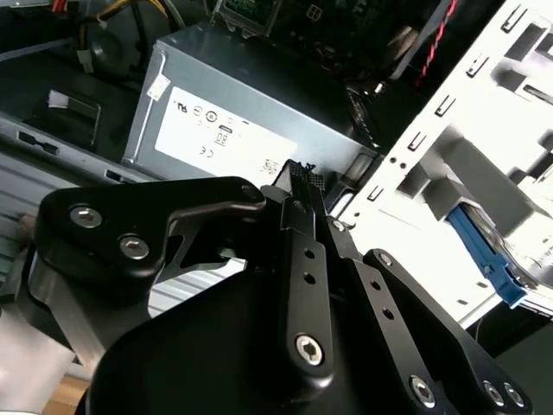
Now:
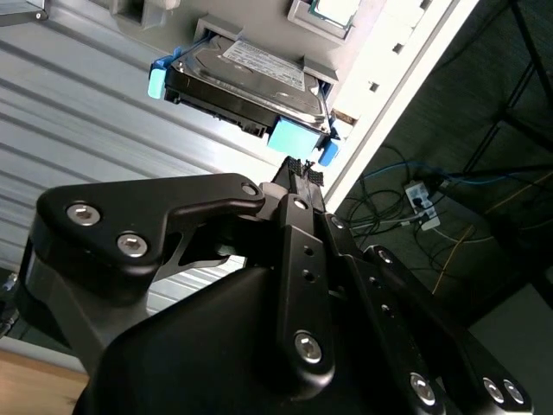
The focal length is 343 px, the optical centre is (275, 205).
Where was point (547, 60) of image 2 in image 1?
out of view
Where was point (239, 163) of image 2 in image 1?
[425, 272]
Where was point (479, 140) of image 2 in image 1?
hidden
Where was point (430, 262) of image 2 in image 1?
hidden
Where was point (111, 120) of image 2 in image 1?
hidden
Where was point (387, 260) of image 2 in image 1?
on the gripper
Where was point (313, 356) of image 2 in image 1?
on the gripper
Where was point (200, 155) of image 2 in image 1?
hidden
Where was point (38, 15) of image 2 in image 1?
hidden
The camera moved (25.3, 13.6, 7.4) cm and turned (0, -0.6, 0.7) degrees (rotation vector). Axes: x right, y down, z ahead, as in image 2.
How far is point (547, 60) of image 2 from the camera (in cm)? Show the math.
In image 1: out of view, so can't triangulate
Depth ≈ 104.2 cm
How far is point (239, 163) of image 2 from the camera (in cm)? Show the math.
In image 1: (425, 272)
Lens distortion: small
Corrected for the turn = (425, 272) rotated by (0, 0.6, -0.7) degrees = (430, 270)
Parallax in x = 430 - 239 = 191 px
Pixels from centre = 430 - 275 = 155 px
Depth = (focal length * move right - pixels from centre * move ahead) / parallax = (343 * 25.3 - 155 * 7.4) / 191 = (8677.9 - 1147) / 191 = 7530.9 / 191 = 39.4 cm
